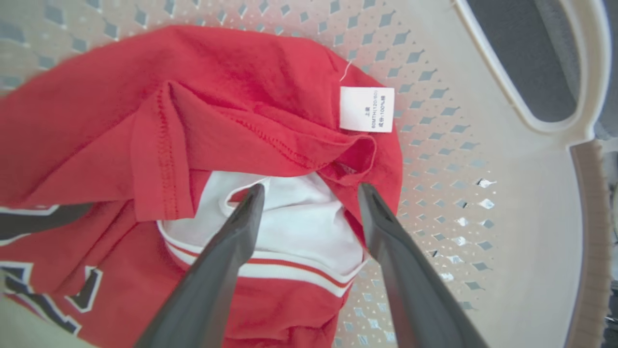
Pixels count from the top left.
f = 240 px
Camera-to-surface at x=234, y=187 range? [centimeters] Tell me briefly. Answer: 12 centimeters from the camera.
Say the depth of the surface at x=265, y=94. [centimeters] Answer in a sentence. Answer: The surface at x=265, y=94 sits about 13 centimeters away.
Could you tell me how far apart the surface at x=234, y=187 and the surface at x=322, y=246 really are? [centimeters] Answer in a sentence. Answer: The distance is about 6 centimeters.
The surface at x=322, y=246 is how far from the camera? [centimeters] Answer in a sentence. Answer: It's roughly 14 centimeters from the lens.
Camera distance of the surface at x=321, y=182? [centimeters] Tell me briefly. Answer: Depth: 14 centimeters.
How far does the surface at x=272, y=183 lie from the point of view of this shot? [centimeters] Answer in a sentence. Answer: I'd say 13 centimeters.
